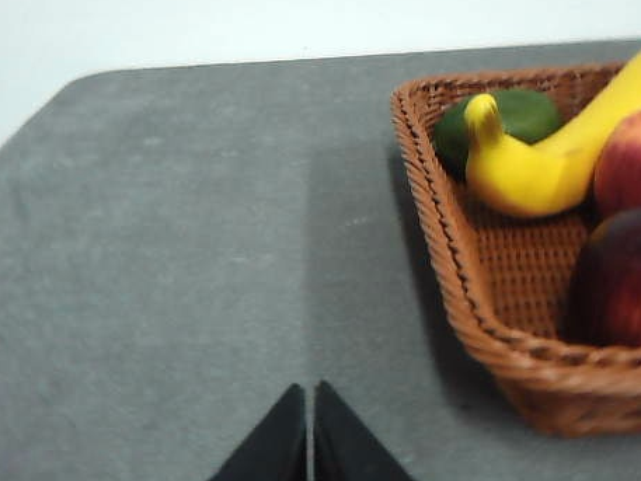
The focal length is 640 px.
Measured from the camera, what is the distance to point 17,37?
0.680 metres

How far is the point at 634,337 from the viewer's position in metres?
0.249

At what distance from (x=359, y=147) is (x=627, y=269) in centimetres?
27.5

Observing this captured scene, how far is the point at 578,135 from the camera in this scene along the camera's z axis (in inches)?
14.34

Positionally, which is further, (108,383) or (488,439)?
(108,383)

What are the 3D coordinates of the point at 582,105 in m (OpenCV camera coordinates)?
(0.177, -0.091, 0.436)

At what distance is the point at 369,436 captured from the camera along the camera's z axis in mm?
99

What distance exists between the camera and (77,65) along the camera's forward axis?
0.696 metres

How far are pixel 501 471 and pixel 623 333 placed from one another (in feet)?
0.237

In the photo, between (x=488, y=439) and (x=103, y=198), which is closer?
(x=488, y=439)

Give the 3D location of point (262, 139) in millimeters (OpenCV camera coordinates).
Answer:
(-47, -82, 519)

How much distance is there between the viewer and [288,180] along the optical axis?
1.495 ft

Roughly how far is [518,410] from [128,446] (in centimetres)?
16.0

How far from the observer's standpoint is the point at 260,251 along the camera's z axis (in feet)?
1.242

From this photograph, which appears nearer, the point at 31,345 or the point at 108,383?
the point at 108,383

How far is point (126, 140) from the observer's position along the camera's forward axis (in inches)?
20.83

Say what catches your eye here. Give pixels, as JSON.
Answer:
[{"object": "basket", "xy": [483, 283]}]

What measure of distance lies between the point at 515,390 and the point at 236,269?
0.175 m
